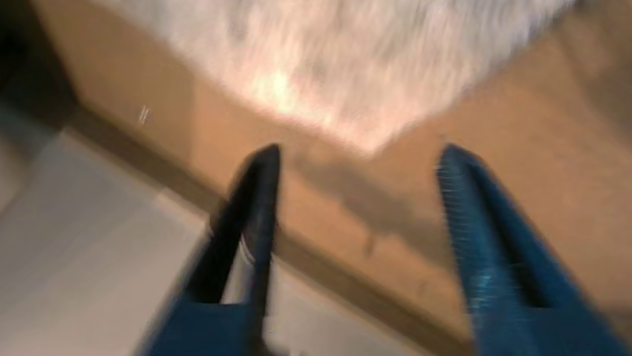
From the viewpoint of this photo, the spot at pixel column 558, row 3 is 7.7 in away.
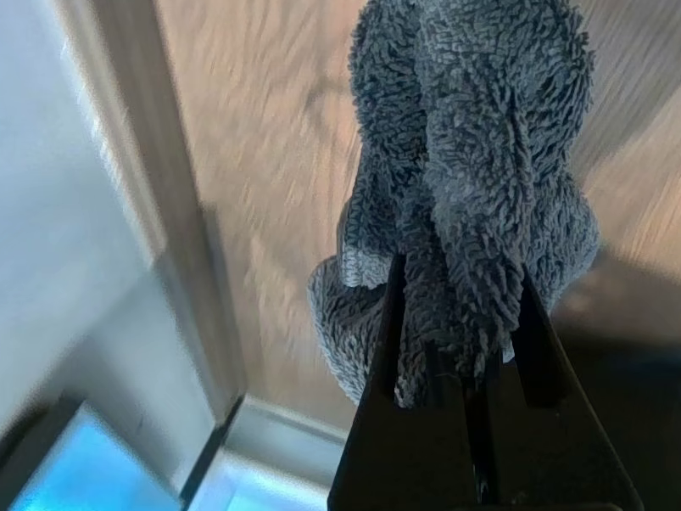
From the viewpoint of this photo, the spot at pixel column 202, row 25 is 15.5 in away.
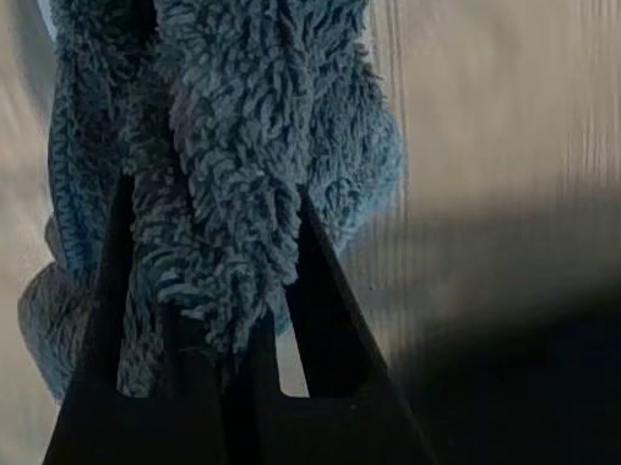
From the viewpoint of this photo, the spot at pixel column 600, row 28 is 13.8 in away.
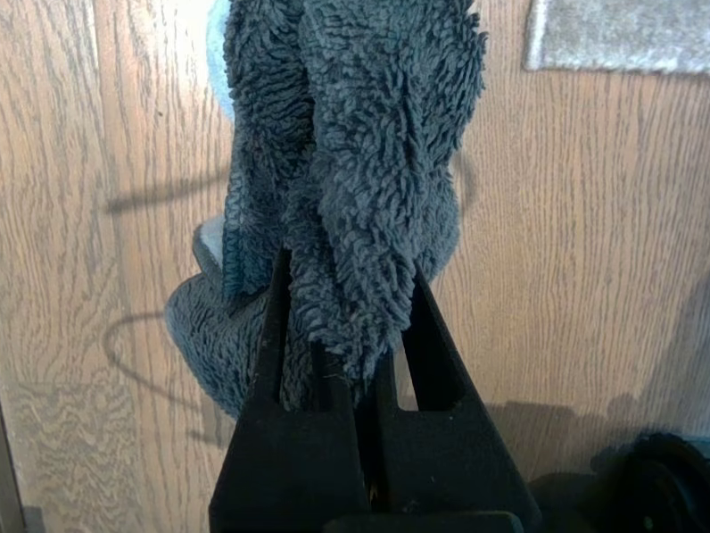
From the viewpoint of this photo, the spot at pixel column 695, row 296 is 19.1 in away.
